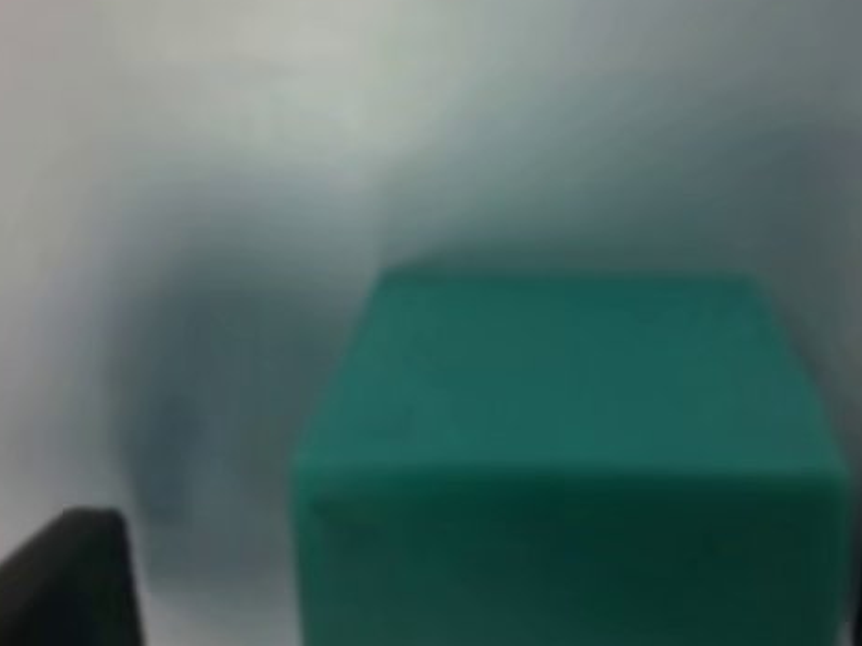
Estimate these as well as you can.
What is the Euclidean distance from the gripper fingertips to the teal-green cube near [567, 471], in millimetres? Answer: ~38 millimetres
